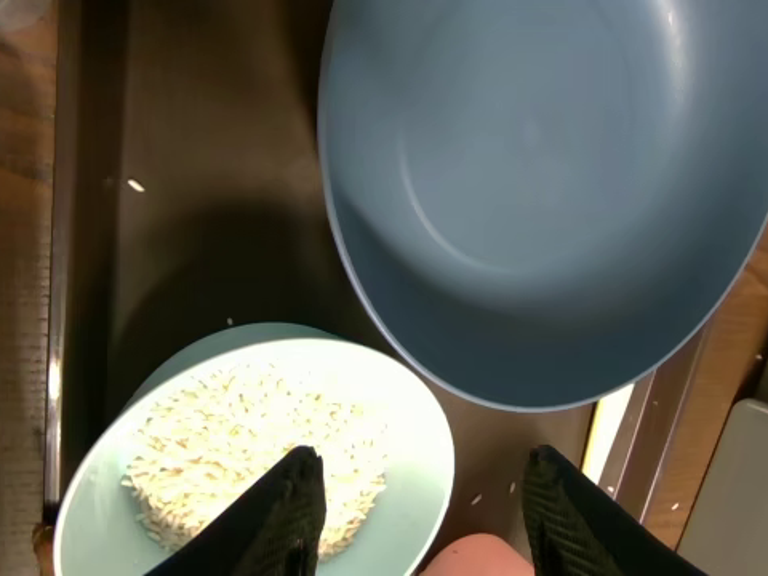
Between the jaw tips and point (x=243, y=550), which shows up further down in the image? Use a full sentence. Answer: Point (x=243, y=550) is further down in the image.
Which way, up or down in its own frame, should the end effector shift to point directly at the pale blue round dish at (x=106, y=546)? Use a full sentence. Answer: In the gripper's own frame, the vertical direction toward the pale blue round dish at (x=106, y=546) is down.
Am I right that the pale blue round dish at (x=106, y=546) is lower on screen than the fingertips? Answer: Yes.
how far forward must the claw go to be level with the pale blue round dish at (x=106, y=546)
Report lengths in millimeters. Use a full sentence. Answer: The remaining forward travel before the fingers are even with the pale blue round dish at (x=106, y=546) is 36 mm.
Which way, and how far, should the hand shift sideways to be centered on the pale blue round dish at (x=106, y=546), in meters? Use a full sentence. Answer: Measured left/right from the fingertips, the pale blue round dish at (x=106, y=546) sits 0.095 m to the left.
